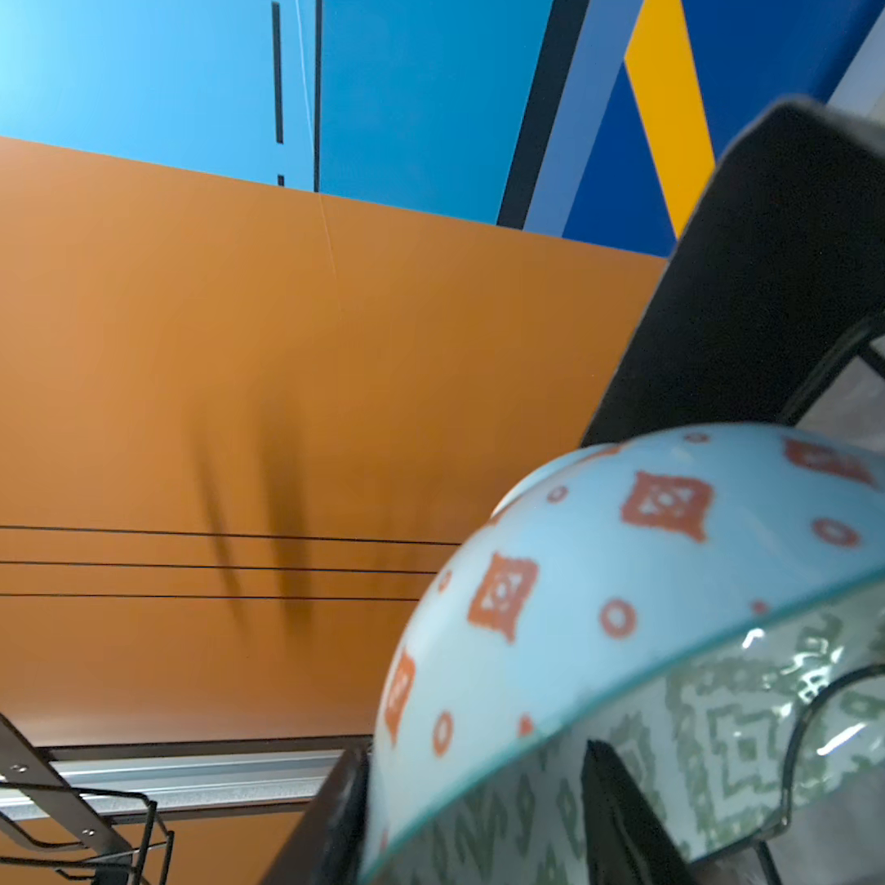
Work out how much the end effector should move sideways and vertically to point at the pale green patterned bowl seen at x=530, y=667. 0.3 in to the right, 1.5 in up.
